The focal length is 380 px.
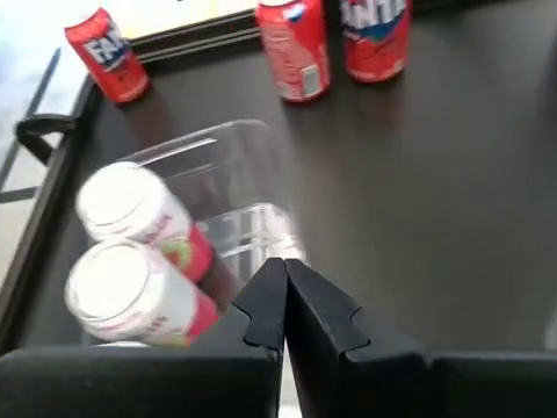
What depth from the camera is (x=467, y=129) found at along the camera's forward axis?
0.387 meters

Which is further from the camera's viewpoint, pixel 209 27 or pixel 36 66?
pixel 36 66

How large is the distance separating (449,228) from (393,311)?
0.091 metres

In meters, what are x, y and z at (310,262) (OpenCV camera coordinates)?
(0.028, 0.049, 0.346)

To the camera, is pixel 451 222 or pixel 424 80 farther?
pixel 424 80

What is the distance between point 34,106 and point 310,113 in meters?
2.348

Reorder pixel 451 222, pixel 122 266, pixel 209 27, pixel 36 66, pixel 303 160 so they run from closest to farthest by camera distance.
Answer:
pixel 122 266 → pixel 451 222 → pixel 303 160 → pixel 209 27 → pixel 36 66

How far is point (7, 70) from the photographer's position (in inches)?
97.77

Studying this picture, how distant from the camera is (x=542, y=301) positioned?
29.1cm

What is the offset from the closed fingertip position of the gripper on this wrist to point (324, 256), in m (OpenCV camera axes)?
(0.039, 0.023, 0.237)

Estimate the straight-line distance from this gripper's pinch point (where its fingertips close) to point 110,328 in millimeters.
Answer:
153

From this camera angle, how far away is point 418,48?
463 millimetres

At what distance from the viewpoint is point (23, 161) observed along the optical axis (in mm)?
1897

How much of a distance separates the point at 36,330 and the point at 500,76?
21.88 inches

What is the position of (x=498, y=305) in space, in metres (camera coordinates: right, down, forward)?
(0.166, 0.074, 0.296)

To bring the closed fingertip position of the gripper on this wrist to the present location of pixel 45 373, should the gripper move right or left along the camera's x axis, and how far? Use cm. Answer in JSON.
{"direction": "left", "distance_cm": 2.3}

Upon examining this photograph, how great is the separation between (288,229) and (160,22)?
0.467 meters

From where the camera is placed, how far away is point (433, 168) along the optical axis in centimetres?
37.1

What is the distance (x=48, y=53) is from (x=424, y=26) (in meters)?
2.776

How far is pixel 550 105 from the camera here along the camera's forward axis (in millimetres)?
381

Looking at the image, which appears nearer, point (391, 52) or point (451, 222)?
point (451, 222)

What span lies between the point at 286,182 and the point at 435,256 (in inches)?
6.29

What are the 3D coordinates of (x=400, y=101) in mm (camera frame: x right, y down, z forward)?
(133, -118, 425)

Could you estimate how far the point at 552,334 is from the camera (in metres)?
0.278

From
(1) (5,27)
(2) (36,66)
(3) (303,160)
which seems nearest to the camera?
(3) (303,160)

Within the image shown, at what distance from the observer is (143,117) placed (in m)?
0.513

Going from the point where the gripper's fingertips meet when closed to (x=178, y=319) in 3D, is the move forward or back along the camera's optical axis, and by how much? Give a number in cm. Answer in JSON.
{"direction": "forward", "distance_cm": 13.7}
